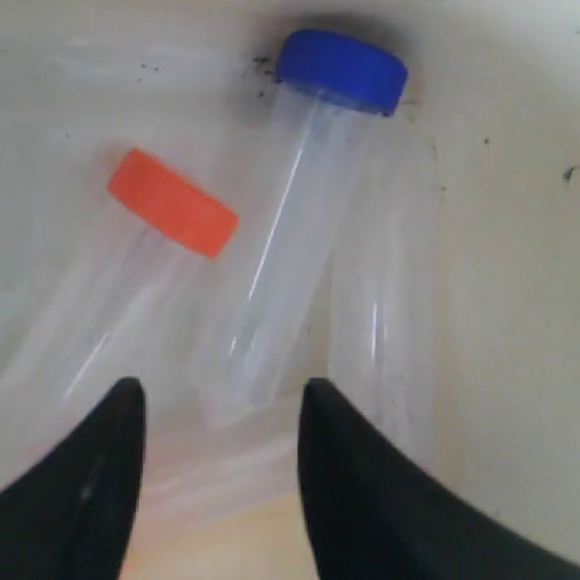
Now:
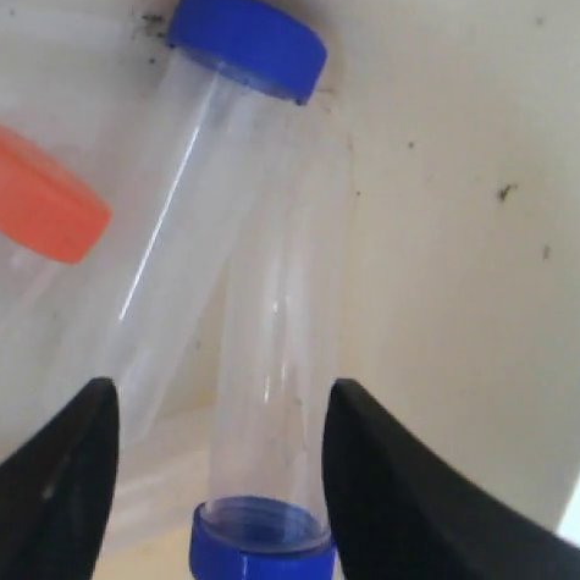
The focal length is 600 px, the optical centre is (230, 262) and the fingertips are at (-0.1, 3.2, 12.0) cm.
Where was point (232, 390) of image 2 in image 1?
[340, 367]
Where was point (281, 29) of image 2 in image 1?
[367, 57]
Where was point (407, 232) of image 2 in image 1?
[488, 218]
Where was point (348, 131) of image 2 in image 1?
[432, 135]
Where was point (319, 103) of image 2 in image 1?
[404, 114]
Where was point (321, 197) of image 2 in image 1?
[411, 195]
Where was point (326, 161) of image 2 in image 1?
[412, 164]
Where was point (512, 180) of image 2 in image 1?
[574, 162]
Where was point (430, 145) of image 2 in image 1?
[502, 139]
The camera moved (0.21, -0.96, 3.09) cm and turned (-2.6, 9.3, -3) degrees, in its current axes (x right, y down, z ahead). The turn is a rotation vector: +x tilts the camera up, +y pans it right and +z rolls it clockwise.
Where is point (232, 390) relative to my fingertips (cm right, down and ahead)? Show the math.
Match in image 1: (340, 367)
Lens distortion: small
Corrected for the turn = (340, 367) rotated by (2.6, -9.3, 3) degrees = (236, 341)
Shift in y = 341 - 390 = -49 px
Pixels from centre = 341 - 262 = 79 px
Depth = (focal length * move down - pixels from centre * move ahead) / shift = (600 * (-0.96) - 79 * 3.09) / (-49) = (-576 - 244.11) / (-49) = -820.11 / (-49) = 16.7 cm
Right of the camera = (x - centre x) * depth / focal length = (232 - 230) * 16.7 / 600 = 0.1 cm
Down from the camera = (y - centre y) * depth / focal length = (390 - 262) * 16.7 / 600 = 3.6 cm
Offset = (right, down, depth) - fingertips = (0.1, 3.6, 16.7) - (-0.1, 3.2, 12.0) = (0.2, 0.4, 4.7) cm
Between the fingers? no
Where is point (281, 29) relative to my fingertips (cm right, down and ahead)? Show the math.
Match in image 1: (367, 57)
Lens distortion: small
Corrected for the turn = (367, 57) rotated by (2.6, -9.3, 3) degrees = (280, 37)
Shift in y = 37 - 29 = 8 px, too small to triangulate
Depth by eye ≈ 12.2 cm
Right of the camera = (x - centre x) * depth / focal length = (281 - 230) * 12.2 / 600 = 1.0 cm
Down from the camera = (y - centre y) * depth / focal length = (29 - 262) * 12.2 / 600 = -4.7 cm
Offset = (right, down, depth) - fingertips = (1.0, -4.7, 12.2) - (-0.1, 3.2, 12.0) = (1.1, -7.9, 0.2) cm
Between the fingers? no
